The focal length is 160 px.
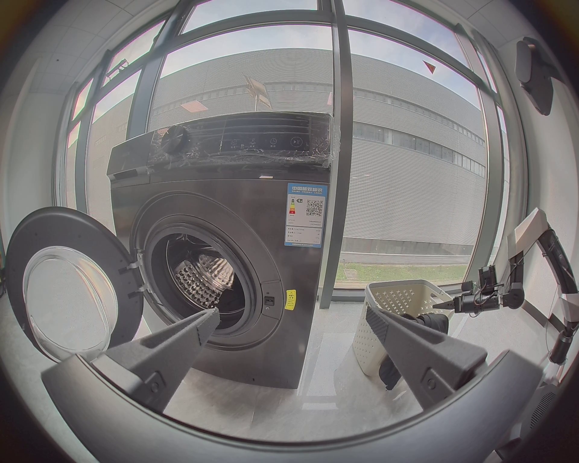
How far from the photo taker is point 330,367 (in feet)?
1.78

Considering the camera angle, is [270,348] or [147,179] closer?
[147,179]

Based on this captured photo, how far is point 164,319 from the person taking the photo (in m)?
0.39

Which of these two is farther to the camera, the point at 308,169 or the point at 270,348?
the point at 270,348

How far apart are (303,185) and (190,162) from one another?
0.701ft

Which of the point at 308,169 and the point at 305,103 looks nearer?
the point at 308,169

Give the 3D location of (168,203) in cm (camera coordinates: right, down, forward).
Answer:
(-26.3, -6.2, 28.9)

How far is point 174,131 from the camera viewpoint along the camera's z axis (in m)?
0.23

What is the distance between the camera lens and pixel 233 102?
0.78 metres

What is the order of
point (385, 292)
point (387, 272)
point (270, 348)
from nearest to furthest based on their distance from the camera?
1. point (270, 348)
2. point (385, 292)
3. point (387, 272)

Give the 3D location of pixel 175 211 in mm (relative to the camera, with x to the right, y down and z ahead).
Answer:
(-246, -44, 294)

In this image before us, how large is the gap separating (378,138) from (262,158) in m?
0.89

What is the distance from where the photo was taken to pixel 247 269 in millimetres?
316

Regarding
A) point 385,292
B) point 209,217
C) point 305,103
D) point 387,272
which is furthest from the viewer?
point 387,272

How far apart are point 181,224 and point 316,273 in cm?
30.1

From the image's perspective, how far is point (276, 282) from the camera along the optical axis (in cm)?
31.2

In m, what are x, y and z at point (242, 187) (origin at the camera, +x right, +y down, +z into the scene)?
(-0.082, -0.078, 0.262)

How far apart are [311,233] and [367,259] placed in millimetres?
885

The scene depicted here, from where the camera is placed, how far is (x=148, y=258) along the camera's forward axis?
33.3cm

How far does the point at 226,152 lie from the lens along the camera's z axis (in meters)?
0.24

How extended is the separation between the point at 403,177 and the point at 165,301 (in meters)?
1.30

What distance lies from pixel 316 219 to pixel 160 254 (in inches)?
17.20

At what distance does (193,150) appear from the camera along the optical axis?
244mm
